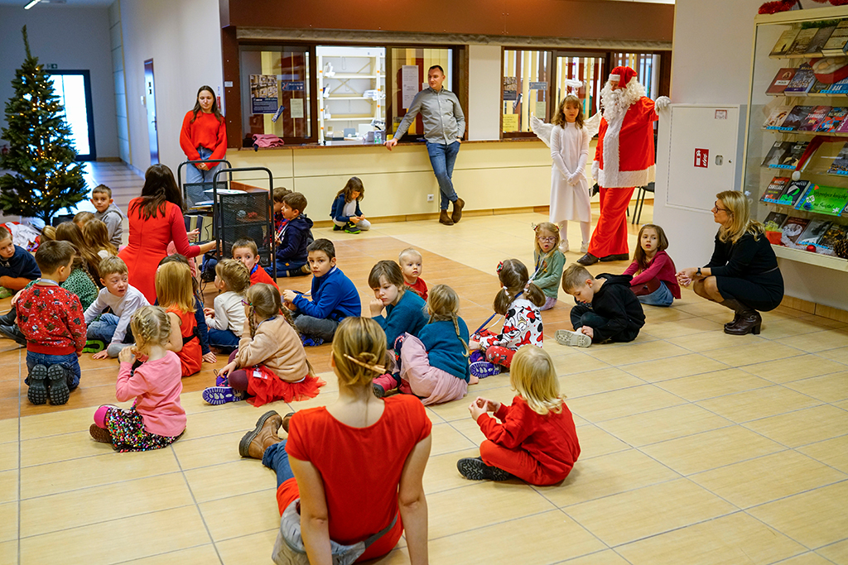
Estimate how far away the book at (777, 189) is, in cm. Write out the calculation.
Edge pixels: (783, 176), (767, 202)
True span ≈ 24.4 cm
Span in the image = sqrt((783 - 767)^2 + (202 - 176)^2) = 31 px
Focal length ≈ 770 px
Distance from the camera = focal length * true span / span in the image = 770 * 24.4 / 31 = 606.1 cm
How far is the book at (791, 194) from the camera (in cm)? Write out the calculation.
Edge pixels: (777, 202), (809, 181)
True span ≈ 29.7 cm
Span in the image = sqrt((809 - 777)^2 + (202 - 181)^2) = 38 px
Distance from the camera = focal length * true span / span in the image = 770 * 29.7 / 38 = 601.8 cm
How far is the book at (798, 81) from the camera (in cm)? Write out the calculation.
Edge pixels: (808, 63), (786, 95)
True span ≈ 29.0 cm
Span in the image = sqrt((808 - 786)^2 + (95 - 63)^2) = 39 px
Distance from the camera = focal length * true span / span in the image = 770 * 29.0 / 39 = 572.6 cm
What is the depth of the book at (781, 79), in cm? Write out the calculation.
Edge pixels: (789, 67), (772, 95)
True span ≈ 24.7 cm
Span in the image = sqrt((789 - 772)^2 + (95 - 67)^2) = 33 px
Distance from the camera = focal length * true span / span in the image = 770 * 24.7 / 33 = 576.3 cm
